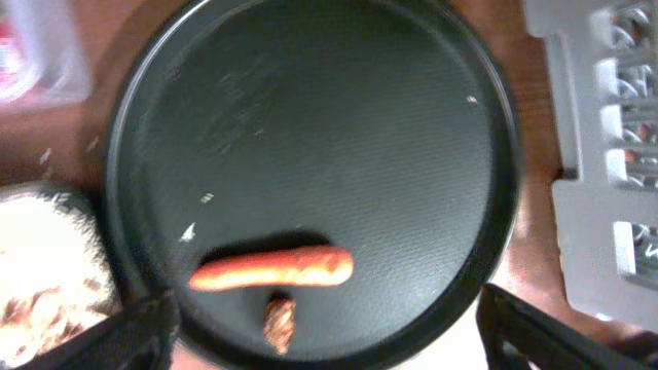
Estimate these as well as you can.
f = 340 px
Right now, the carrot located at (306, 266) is 7 inches from the gripper tips.
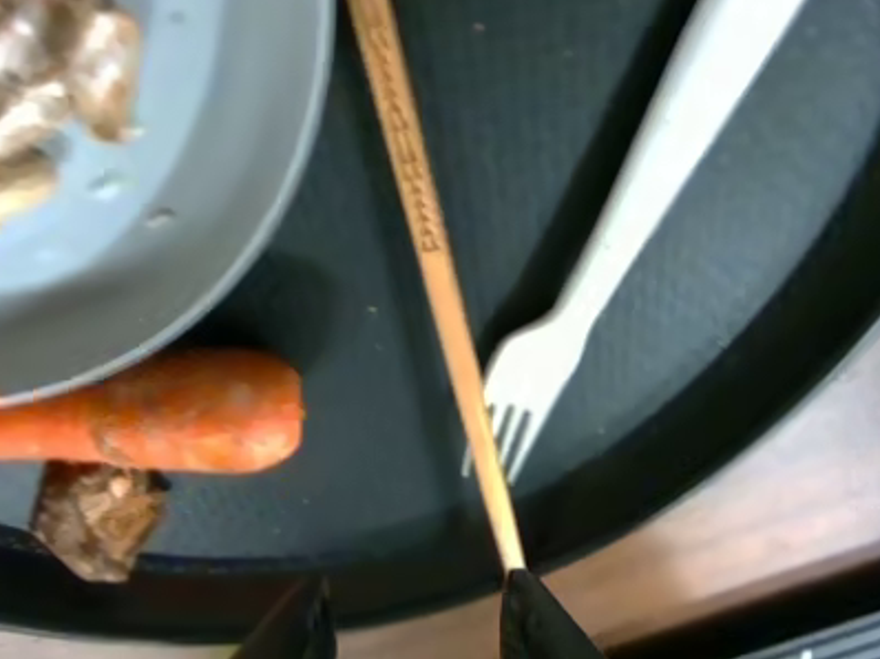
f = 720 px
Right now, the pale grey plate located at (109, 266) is 5 inches from the gripper tips.
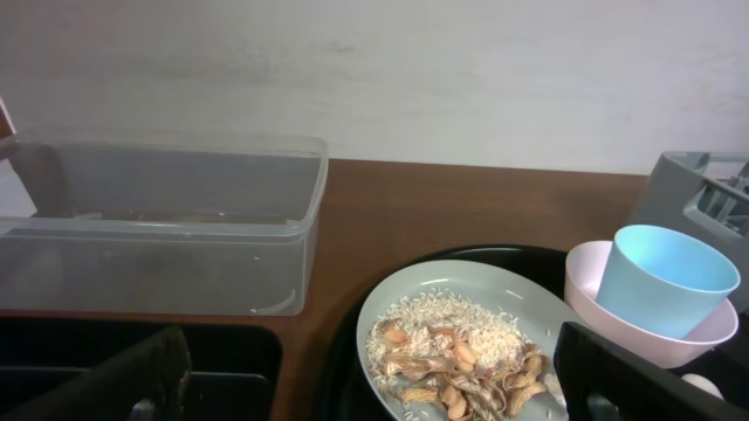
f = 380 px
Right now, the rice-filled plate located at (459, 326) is 8 inches from the gripper tips.
